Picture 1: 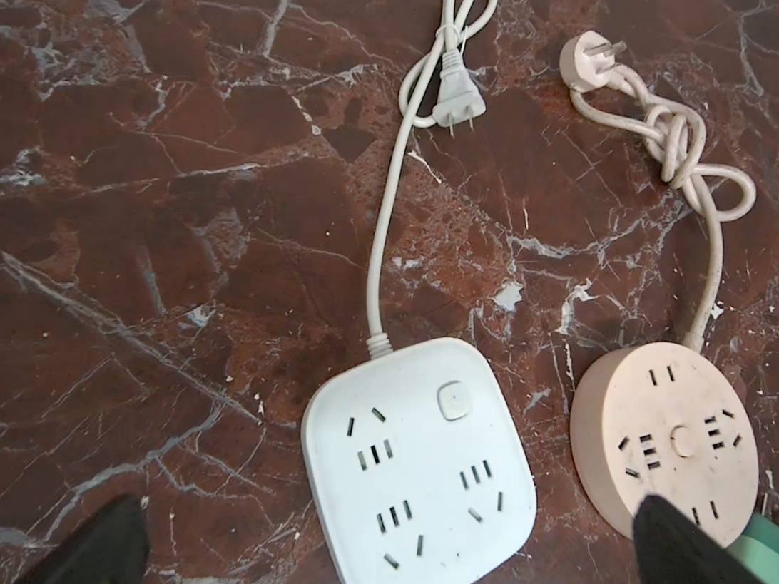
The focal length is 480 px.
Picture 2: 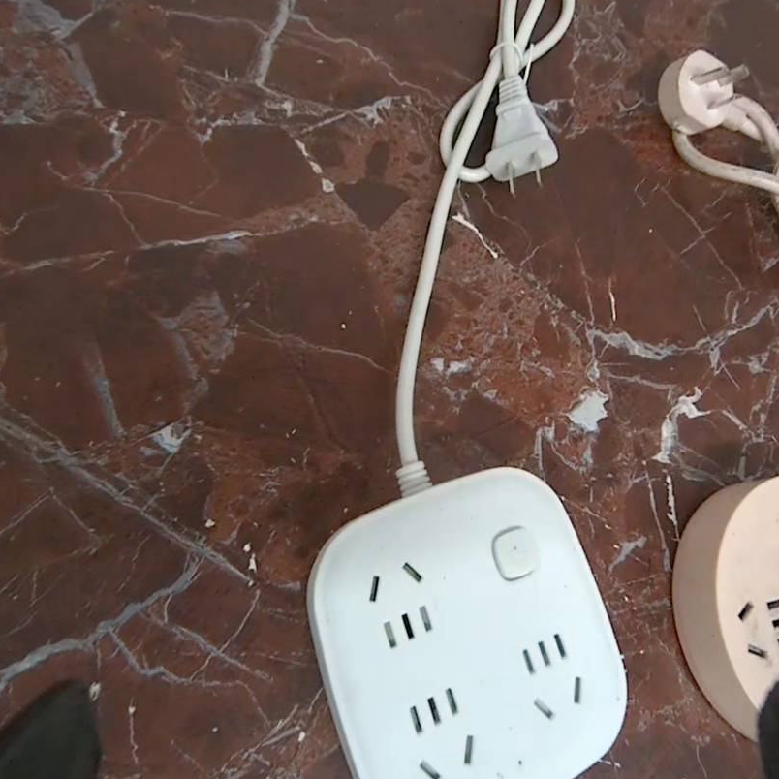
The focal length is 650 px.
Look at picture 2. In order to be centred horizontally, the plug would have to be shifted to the left.
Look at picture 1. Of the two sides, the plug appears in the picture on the right.
